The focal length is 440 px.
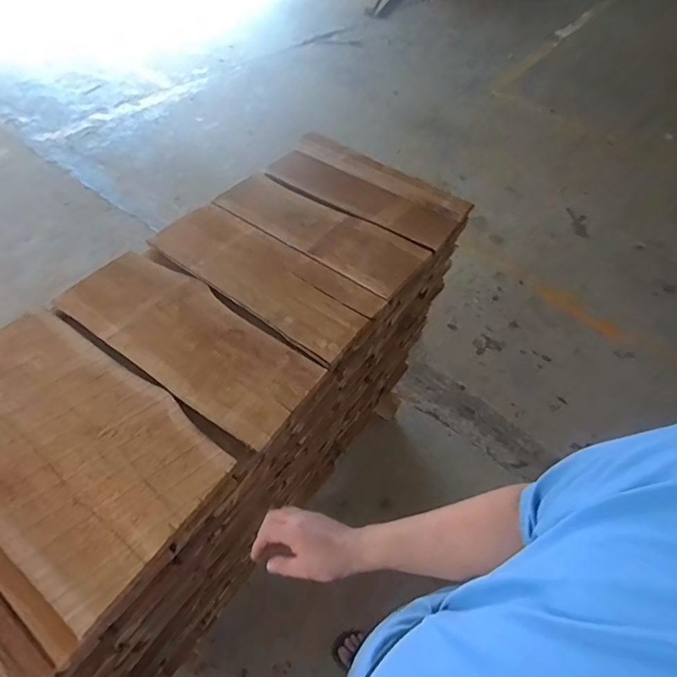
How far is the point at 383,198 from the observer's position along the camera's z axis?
1258 millimetres

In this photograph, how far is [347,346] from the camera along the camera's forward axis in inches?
34.13

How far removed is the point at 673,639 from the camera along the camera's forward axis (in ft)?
0.681

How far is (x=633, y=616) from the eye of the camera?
0.227m

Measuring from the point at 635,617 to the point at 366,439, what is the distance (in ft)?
4.789

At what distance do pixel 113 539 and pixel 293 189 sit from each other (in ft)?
2.994

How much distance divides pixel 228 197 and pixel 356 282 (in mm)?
442

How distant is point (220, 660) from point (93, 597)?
0.919m

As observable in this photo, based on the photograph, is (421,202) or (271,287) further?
(421,202)

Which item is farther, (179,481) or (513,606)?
(179,481)

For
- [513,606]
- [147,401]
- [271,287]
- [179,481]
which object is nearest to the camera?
[513,606]

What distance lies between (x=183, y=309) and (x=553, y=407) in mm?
1666

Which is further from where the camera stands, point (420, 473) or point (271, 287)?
point (420, 473)

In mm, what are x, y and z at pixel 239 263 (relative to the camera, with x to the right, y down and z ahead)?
(-219, -166, 979)

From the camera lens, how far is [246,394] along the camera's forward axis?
2.531 ft

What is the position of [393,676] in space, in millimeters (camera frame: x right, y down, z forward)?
(46, 285, 373)

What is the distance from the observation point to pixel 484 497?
1.679 feet

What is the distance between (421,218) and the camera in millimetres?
1213

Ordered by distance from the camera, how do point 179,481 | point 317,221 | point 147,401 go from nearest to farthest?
point 179,481 → point 147,401 → point 317,221

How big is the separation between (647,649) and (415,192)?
3.642 feet

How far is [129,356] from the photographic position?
814 mm

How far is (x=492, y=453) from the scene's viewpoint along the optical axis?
1.761 meters

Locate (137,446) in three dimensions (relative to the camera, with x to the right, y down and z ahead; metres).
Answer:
(-0.316, 0.169, 0.695)
